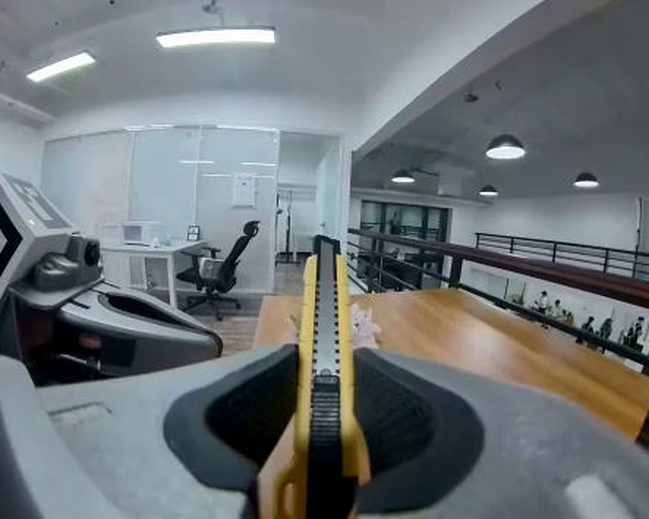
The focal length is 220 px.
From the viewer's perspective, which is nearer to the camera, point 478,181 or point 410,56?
point 410,56

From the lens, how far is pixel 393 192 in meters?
5.462

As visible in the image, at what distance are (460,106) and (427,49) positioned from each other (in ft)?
7.699

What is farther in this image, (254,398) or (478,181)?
(478,181)

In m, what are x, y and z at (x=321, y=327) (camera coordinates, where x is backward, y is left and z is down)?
(-0.119, 0.002, 0.038)

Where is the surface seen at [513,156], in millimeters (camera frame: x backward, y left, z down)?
(-2244, -2577, -1336)

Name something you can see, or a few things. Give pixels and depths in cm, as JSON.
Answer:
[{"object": "utility knife", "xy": [325, 412], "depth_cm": 9.9}]

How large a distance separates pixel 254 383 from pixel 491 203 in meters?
7.556

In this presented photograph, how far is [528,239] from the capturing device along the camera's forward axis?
4.446 meters

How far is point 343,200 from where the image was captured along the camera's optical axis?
313.3 cm

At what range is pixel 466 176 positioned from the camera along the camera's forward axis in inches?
204.46

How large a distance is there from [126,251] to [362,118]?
3.436m

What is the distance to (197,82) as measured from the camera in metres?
2.446

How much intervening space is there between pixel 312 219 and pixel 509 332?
15.646 ft

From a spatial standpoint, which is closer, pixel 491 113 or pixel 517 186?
pixel 491 113

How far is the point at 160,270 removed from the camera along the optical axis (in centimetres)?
275.3

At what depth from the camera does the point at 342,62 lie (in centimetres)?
225.8

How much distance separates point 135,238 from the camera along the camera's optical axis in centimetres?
212.7
